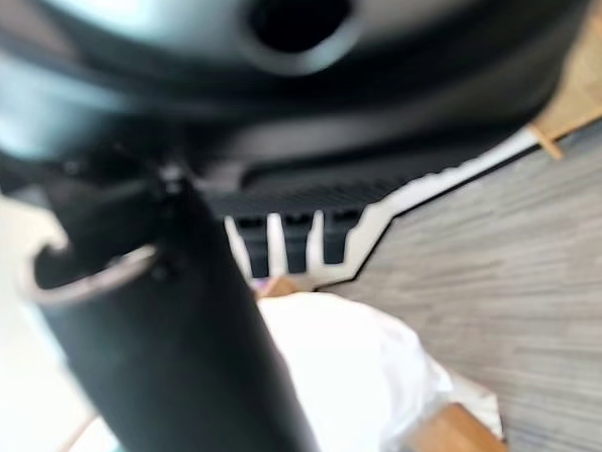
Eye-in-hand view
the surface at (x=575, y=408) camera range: 724 millimetres
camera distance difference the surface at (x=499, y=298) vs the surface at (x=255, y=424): 1098 millimetres
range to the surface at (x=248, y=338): 62 millimetres
